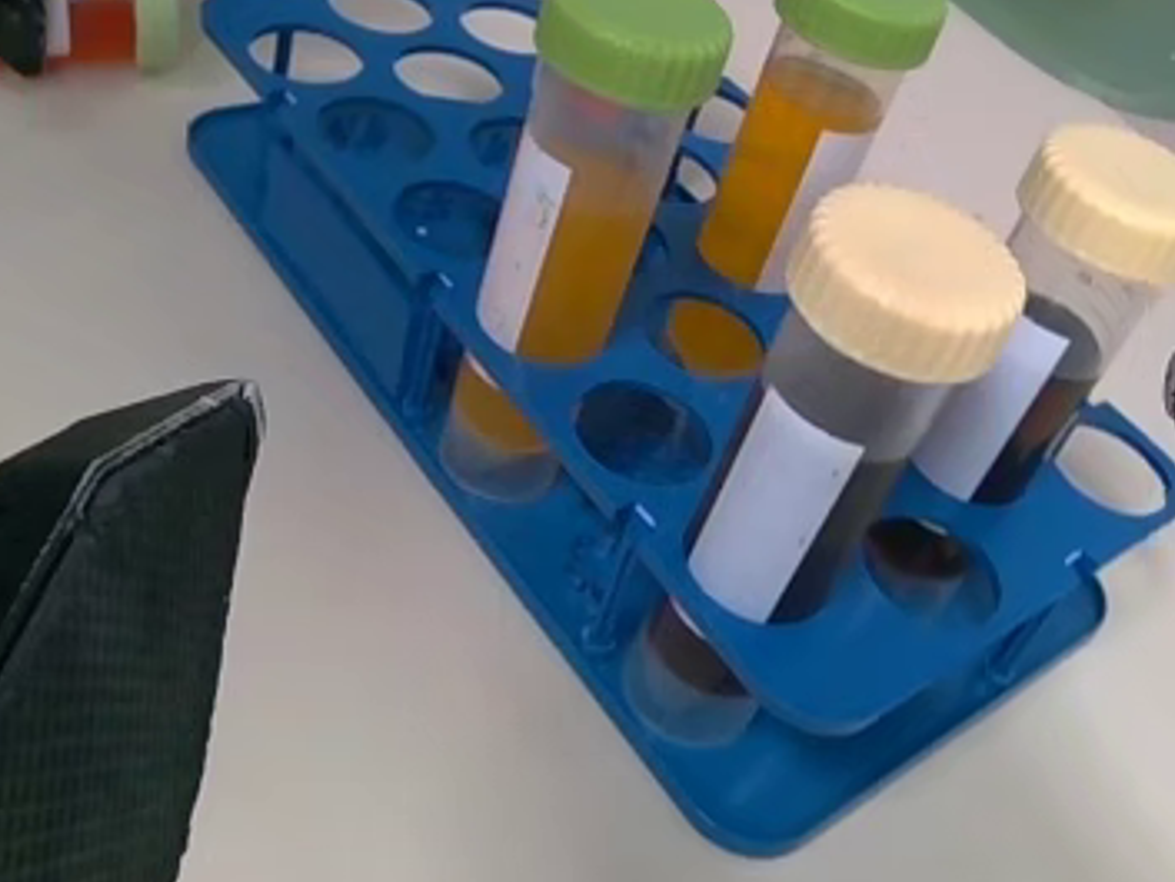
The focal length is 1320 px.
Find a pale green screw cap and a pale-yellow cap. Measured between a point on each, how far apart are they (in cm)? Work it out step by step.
Pale green screw cap: at (627, 31), depth ~ 21.9 cm
Pale-yellow cap: at (900, 277), depth ~ 18.5 cm
Difference in the image plane ~ 5.6 cm
Depth difference = 21.9 - 18.5 = 3.4 cm
Total distance = sqrt(difference in the image plane**2 + depth difference**2) = sqrt(5.6**2 + 3.4**2) = 6.6 cm
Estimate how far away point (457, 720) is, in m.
0.250
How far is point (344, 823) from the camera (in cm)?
22.7
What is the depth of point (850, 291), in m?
0.184
